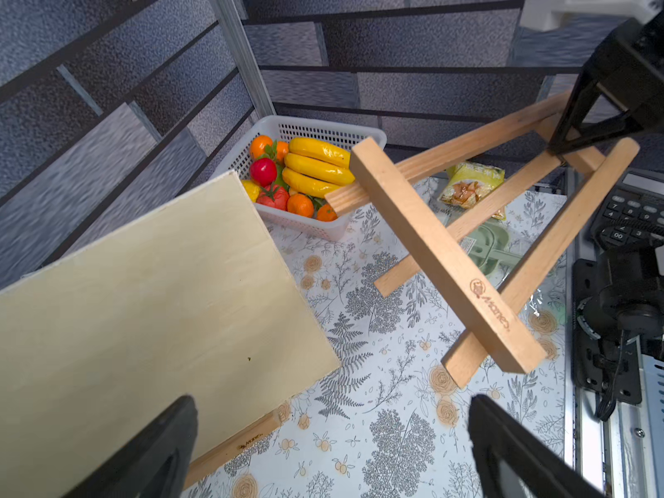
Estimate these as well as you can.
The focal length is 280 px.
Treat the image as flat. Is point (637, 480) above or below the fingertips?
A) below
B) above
A
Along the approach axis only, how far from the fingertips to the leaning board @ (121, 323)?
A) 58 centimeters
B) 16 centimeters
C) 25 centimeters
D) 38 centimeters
B
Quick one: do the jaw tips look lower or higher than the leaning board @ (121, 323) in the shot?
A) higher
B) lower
B
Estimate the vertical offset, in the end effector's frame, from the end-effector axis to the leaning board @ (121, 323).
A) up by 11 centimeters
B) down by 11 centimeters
B
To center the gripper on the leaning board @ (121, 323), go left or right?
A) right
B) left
B
